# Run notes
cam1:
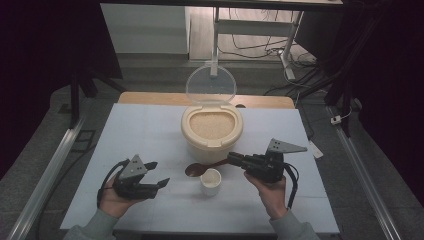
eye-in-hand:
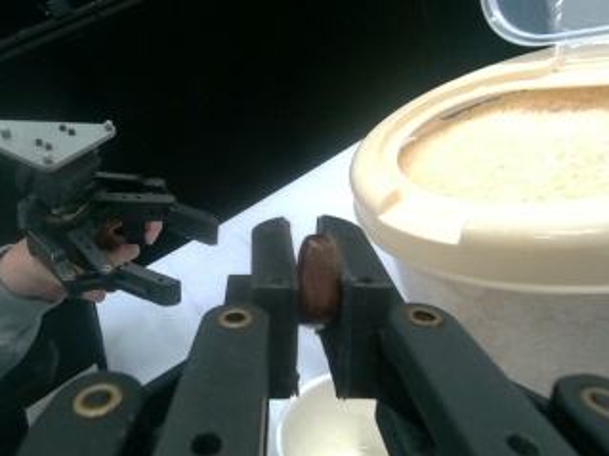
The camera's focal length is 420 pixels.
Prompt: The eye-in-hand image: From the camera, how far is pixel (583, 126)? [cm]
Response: 22cm

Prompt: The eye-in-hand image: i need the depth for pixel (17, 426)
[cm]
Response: 38cm

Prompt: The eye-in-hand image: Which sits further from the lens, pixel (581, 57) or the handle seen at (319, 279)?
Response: Pixel (581, 57)

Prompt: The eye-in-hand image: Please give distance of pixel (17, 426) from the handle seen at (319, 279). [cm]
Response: 45cm

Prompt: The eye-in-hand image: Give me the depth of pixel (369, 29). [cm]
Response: 134cm

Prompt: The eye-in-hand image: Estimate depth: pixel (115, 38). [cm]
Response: 99cm

